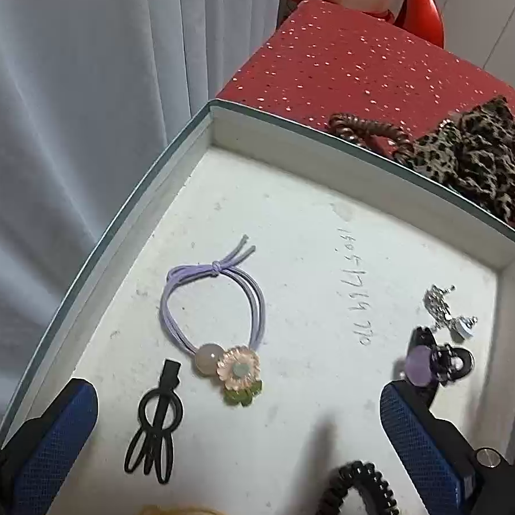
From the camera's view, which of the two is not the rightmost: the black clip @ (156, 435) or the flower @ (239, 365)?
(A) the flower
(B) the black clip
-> B
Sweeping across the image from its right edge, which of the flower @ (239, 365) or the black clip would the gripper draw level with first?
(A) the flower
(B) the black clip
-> A
